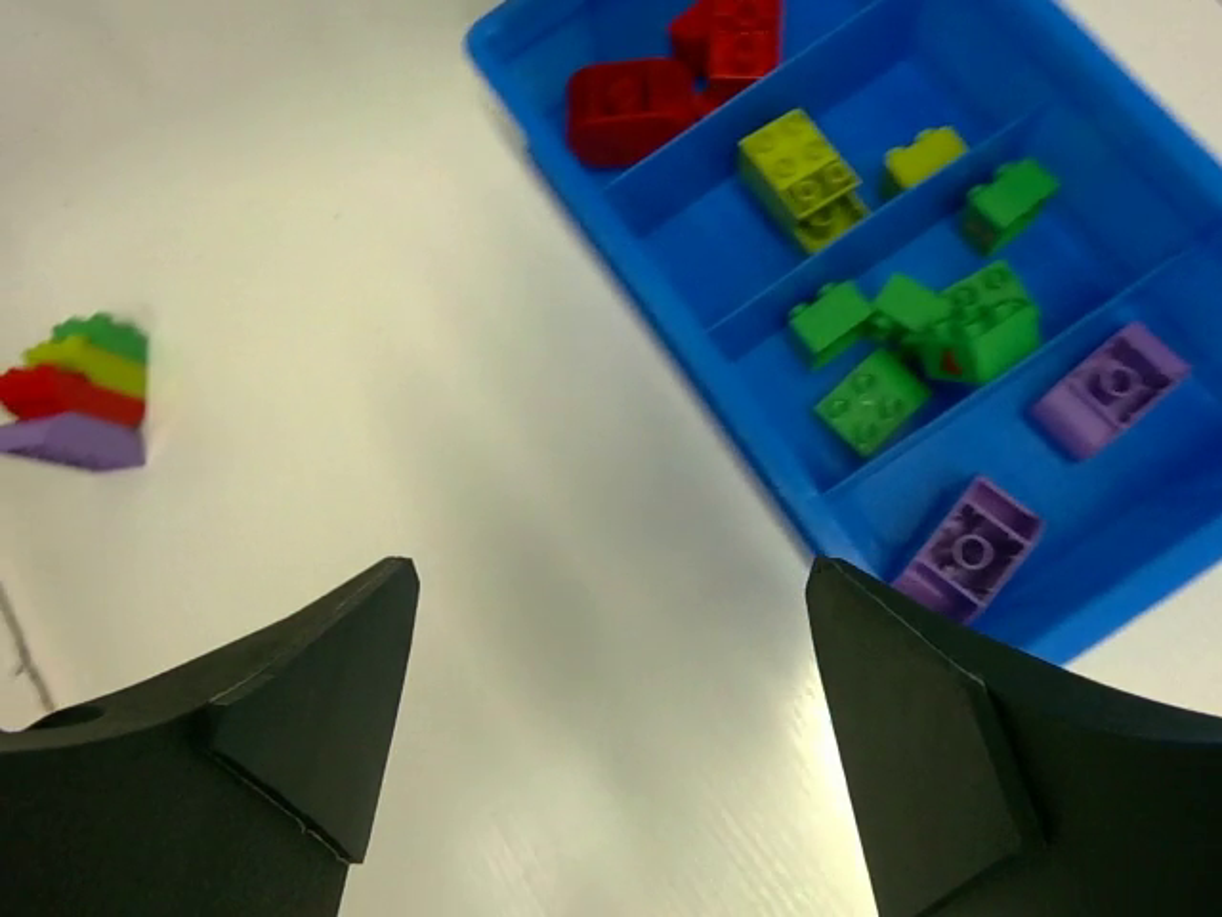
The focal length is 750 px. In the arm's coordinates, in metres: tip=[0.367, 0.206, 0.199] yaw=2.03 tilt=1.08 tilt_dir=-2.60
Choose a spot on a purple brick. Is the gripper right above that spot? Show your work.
Purple brick: at (79, 440)
Spot straight below the gripper: (681, 612)
Error right in the image ≈ -0.298 m
Error up in the image ≈ 0.087 m
Image right, in the arm's axes = (cos(yaw), sin(yaw)) = (cos(2.03), sin(2.03)) = (-0.443, 0.896)
Image up, in the arm's axes = (-sin(yaw), cos(yaw)) = (-0.896, -0.443)
Move = error right × image right + error up × image up = -0.298 × (-0.443, 0.896) + 0.087 × (-0.896, -0.443) = (0.054, -0.306) m
Goal = tip + move = (0.367, 0.206) + (0.054, -0.306) = (0.421, -0.100) m
Length of the move = √(0.054² + (-0.306)²) = 0.311 m
Lined up (within 0.02 m)? 0.311 ≥ 0.02, so no
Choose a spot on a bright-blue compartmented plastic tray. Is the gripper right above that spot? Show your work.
Bright-blue compartmented plastic tray: at (1121, 249)
Spot straight below the gripper: (681, 612)
Error right in the image ≈ 0.197 m
Error up in the image ≈ 0.151 m
Image right, in the arm's axes = (cos(yaw), sin(yaw)) = (cos(2.03), sin(2.03)) = (-0.443, 0.896)
Image up, in the arm's axes = (-sin(yaw), cos(yaw)) = (-0.896, -0.443)
Move = error right × image right + error up × image up = 0.197 × (-0.443, 0.896) + 0.151 × (-0.896, -0.443) = (-0.223, 0.110) m
Goal = tip + move = (0.367, 0.206) + (-0.223, 0.110) = (0.144, 0.316) m
Length of the move = √((-0.223)² + 0.110²) = 0.249 m
Lined up (within 0.02 m)? 0.249 ≥ 0.02, so no
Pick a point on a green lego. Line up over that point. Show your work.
Green lego: at (875, 400)
Spot straight below the gripper: (681, 612)
Error right in the image ≈ 0.090 m
Error up in the image ≈ 0.090 m
Image right, in the arm's axes = (cos(yaw), sin(yaw)) = (cos(2.03), sin(2.03)) = (-0.443, 0.896)
Image up, in the arm's axes = (-sin(yaw), cos(yaw)) = (-0.896, -0.443)
Move = error right × image right + error up × image up = 0.090 × (-0.443, 0.896) + 0.090 × (-0.896, -0.443) = (-0.121, 0.041) m
Goal = tip + move = (0.367, 0.206) + (-0.121, 0.041) = (0.246, 0.247) m
Length of the move = √((-0.121)² + 0.041²) = 0.128 m
Lined up before the move (within 0.02 m)? 0.128 ≥ 0.02, so no
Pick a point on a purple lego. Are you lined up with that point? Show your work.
Purple lego: at (1131, 373)
Spot straight below the gripper: (681, 612)
Error right in the image ≈ 0.196 m
Error up in the image ≈ 0.096 m
Image right, in the arm's axes = (cos(yaw), sin(yaw)) = (cos(2.03), sin(2.03)) = (-0.443, 0.896)
Image up, in the arm's axes = (-sin(yaw), cos(yaw)) = (-0.896, -0.443)
Move = error right × image right + error up × image up = 0.196 × (-0.443, 0.896) + 0.096 × (-0.896, -0.443) = (-0.173, 0.133) m
Goal = tip + move = (0.367, 0.206) + (-0.173, 0.133) = (0.194, 0.339) m
Length of the move = √((-0.173)² + 0.133²) = 0.218 m
Lined up (within 0.02 m)? 0.218 ≥ 0.02, so no
